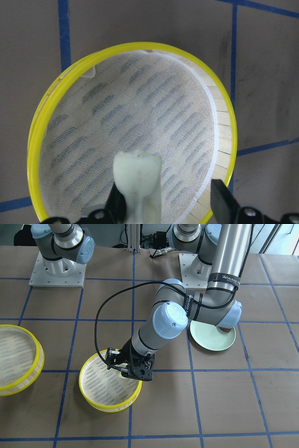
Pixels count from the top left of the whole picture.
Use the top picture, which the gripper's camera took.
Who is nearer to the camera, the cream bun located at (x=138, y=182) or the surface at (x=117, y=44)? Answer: cream bun located at (x=138, y=182)
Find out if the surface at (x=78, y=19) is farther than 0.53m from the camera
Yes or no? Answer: No
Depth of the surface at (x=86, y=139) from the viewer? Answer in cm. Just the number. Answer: 22.8
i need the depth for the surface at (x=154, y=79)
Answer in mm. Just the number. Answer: 252
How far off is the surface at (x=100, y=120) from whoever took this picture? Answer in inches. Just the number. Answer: 9.1
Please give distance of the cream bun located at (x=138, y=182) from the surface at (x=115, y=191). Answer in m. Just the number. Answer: 0.015
